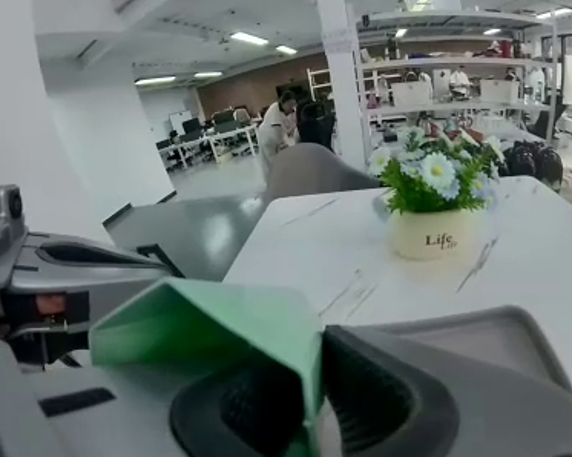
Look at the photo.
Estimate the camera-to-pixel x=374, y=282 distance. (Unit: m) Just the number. 0.30
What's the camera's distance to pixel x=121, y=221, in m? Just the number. 3.27
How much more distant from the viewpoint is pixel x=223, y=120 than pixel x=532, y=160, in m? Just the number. 3.89
